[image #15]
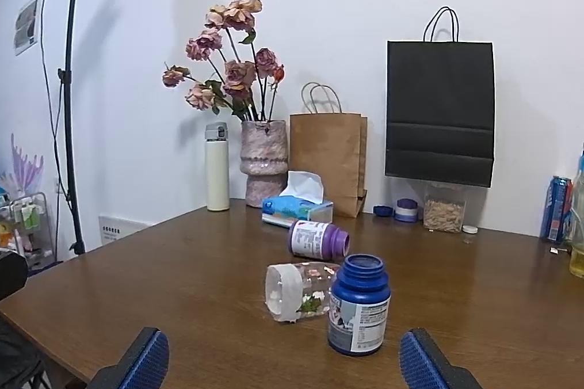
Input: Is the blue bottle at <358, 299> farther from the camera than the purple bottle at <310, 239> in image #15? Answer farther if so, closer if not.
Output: Closer.
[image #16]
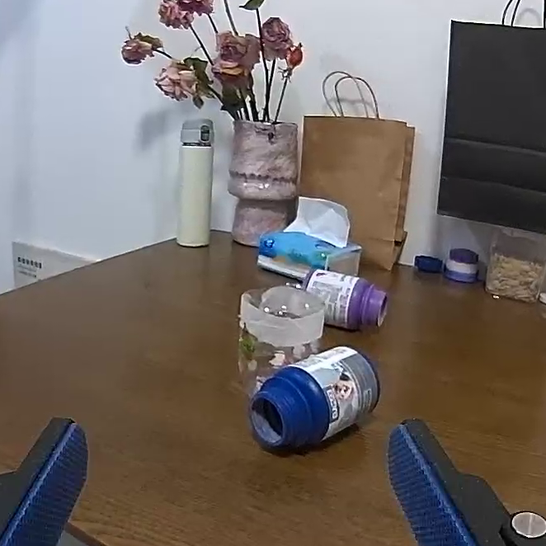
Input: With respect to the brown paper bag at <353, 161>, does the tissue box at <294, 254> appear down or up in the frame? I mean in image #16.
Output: Down.
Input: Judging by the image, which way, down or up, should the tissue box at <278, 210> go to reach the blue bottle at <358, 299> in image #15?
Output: Down.
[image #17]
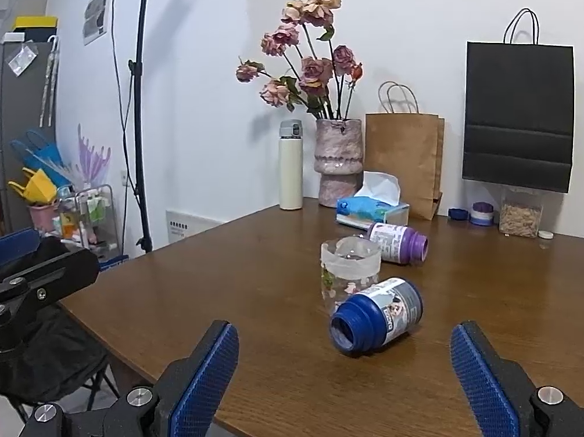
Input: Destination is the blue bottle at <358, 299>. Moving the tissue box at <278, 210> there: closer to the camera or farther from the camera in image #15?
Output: Closer.
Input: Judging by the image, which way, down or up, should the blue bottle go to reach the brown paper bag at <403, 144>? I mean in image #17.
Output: Up.
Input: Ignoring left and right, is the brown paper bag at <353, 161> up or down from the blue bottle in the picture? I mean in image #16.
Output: Up.
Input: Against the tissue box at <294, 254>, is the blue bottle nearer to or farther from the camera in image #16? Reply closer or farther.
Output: Closer.
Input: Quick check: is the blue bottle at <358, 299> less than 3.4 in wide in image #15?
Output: Yes.
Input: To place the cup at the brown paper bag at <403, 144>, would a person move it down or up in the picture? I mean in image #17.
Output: Up.
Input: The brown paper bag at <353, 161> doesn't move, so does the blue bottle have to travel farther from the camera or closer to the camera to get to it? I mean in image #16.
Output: Farther.
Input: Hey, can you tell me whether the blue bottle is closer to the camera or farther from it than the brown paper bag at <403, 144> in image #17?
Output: Closer.
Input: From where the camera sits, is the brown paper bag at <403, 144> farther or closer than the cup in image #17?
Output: Farther.
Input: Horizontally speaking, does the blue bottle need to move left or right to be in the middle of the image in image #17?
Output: Left.
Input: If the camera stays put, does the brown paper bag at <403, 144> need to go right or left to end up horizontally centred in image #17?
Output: Left.
